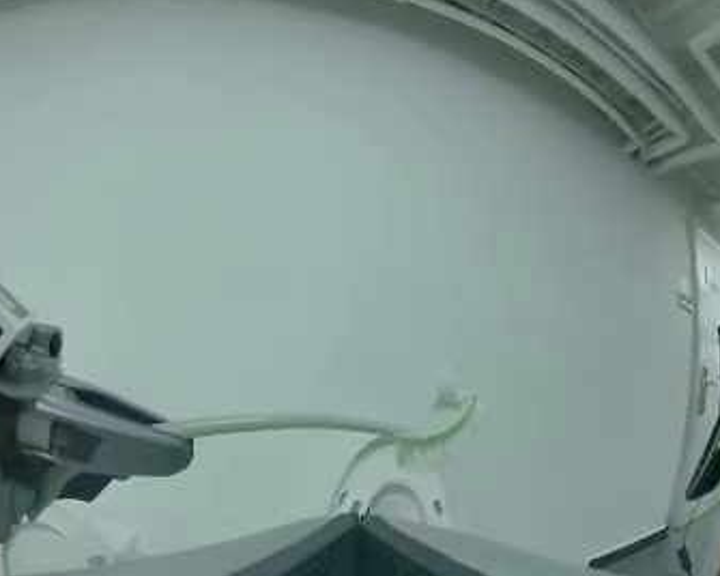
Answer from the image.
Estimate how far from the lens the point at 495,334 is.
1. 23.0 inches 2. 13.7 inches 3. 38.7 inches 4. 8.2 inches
3
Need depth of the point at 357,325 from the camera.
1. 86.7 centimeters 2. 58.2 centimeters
1
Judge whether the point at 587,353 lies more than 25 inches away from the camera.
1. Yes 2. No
1
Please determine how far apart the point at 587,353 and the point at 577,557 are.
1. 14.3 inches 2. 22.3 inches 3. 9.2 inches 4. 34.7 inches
4
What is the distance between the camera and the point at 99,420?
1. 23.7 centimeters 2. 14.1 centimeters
2
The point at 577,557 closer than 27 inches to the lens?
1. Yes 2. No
2
